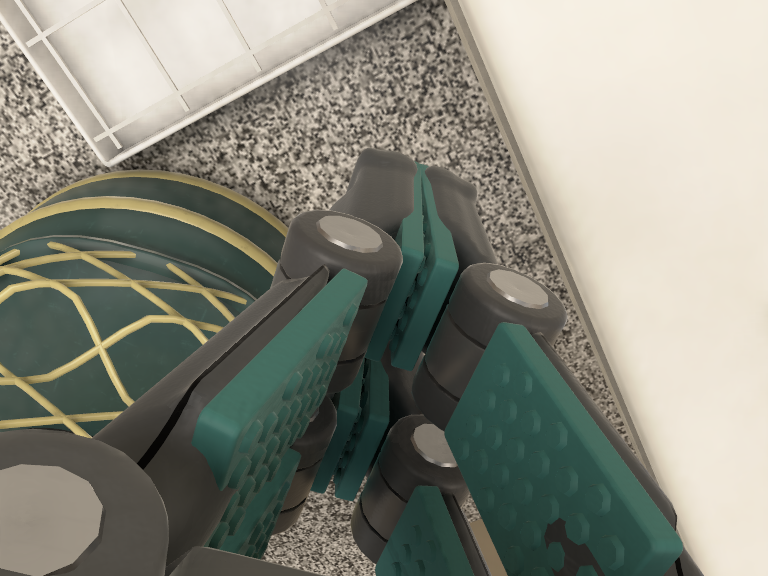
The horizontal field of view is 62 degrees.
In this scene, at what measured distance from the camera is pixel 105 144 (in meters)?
0.89

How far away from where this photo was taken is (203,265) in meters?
0.81

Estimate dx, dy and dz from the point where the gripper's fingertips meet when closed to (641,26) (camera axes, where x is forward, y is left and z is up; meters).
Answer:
(0.056, -0.075, 0.078)

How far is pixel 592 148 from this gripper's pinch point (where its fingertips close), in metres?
0.11

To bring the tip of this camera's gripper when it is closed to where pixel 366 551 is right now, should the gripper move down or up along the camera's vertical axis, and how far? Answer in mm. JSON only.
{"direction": "down", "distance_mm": 41}

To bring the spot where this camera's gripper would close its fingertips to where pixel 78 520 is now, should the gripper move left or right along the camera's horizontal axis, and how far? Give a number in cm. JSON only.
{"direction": "left", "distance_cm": 1.6}

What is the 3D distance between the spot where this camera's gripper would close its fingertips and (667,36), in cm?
12.6

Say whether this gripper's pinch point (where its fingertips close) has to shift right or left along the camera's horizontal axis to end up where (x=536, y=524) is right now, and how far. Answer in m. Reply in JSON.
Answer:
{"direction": "right", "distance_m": 0.017}

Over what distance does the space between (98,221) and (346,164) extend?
348 millimetres

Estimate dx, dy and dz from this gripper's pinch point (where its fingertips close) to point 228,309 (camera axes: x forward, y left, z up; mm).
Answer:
(682, 195, -25)

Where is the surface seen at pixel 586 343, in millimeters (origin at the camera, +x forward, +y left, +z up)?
(1077, -339, -93)

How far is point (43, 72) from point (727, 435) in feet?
2.88

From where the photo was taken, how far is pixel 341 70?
88.5 centimetres

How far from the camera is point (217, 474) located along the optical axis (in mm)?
52

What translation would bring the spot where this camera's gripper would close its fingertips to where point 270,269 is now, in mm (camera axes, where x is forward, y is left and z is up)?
(730, 151, 27)

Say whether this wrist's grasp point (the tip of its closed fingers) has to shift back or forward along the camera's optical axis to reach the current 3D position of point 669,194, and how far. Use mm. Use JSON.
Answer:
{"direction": "forward", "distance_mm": 79}

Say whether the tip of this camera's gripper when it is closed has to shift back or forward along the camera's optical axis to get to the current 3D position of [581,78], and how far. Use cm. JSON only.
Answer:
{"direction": "forward", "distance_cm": 6.3}

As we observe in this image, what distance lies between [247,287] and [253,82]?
0.863 feet

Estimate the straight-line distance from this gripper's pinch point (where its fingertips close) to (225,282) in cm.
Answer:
68.6

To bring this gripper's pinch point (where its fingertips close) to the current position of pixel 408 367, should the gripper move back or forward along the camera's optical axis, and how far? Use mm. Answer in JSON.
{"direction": "back", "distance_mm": 29}
